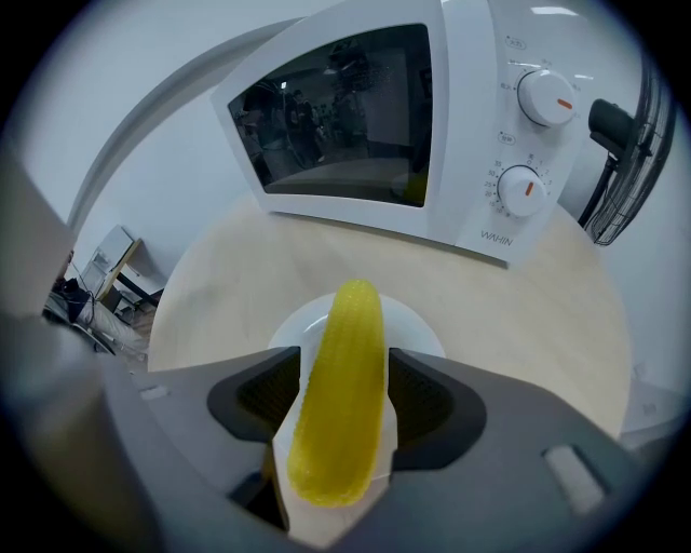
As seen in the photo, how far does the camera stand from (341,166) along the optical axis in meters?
0.171

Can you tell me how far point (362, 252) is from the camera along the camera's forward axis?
21.0cm

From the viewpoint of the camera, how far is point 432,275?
170 mm

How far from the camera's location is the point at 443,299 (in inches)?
5.93

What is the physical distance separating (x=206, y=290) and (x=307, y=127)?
275mm

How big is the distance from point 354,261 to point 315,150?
0.145 meters

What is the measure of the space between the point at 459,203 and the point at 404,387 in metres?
0.155

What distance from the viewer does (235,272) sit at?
22.9 cm

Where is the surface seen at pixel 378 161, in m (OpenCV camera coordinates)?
(0.033, -0.112, 0.147)

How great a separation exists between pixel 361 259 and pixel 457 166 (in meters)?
0.141

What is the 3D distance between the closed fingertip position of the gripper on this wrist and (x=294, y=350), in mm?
33

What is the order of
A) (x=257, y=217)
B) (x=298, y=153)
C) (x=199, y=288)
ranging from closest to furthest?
(x=298, y=153) → (x=199, y=288) → (x=257, y=217)

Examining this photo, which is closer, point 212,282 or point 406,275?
point 406,275

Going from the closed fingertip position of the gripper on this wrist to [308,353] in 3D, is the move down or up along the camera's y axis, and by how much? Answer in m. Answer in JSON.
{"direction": "down", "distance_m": 0.022}

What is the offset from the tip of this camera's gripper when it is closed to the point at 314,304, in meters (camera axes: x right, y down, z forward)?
(-0.024, -0.020, 0.050)

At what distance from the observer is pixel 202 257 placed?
0.923 ft

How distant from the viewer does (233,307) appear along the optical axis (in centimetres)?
18.7

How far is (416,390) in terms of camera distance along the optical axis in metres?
0.060

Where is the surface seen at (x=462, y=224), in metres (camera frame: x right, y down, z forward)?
(0.118, -0.047, 0.141)

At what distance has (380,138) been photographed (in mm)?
128

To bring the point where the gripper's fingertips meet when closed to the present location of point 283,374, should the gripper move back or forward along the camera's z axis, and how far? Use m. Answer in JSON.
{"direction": "back", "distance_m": 0.038}

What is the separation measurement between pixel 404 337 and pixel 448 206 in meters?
0.129

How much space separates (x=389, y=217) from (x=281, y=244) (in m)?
0.170

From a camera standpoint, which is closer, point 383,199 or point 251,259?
point 383,199

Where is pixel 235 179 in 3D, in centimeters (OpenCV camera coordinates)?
(-40.2, -33.2, 48.3)

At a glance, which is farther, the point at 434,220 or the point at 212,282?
the point at 212,282

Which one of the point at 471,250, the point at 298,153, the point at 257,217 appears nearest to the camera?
the point at 471,250
